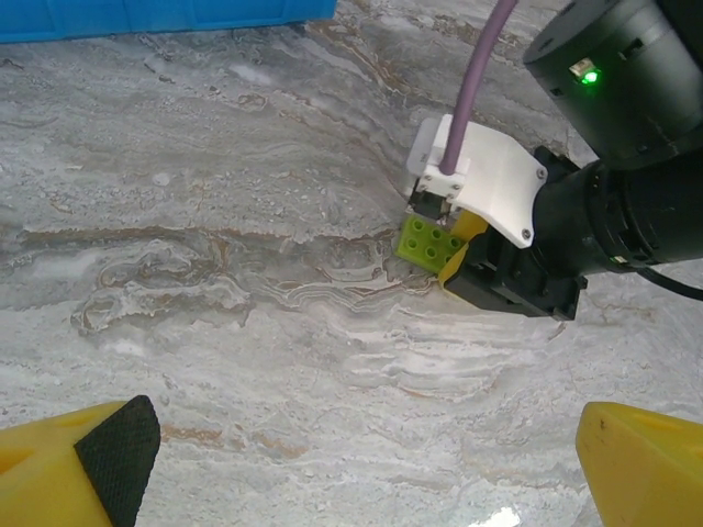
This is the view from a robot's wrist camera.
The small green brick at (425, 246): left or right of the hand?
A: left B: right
B
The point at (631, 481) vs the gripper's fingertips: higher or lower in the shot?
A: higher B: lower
B
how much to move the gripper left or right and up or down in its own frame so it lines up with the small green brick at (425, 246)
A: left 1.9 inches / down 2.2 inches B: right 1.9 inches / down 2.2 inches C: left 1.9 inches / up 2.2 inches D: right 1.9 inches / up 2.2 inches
B
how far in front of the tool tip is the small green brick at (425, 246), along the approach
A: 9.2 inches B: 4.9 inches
A
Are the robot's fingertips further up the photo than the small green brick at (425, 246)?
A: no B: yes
A
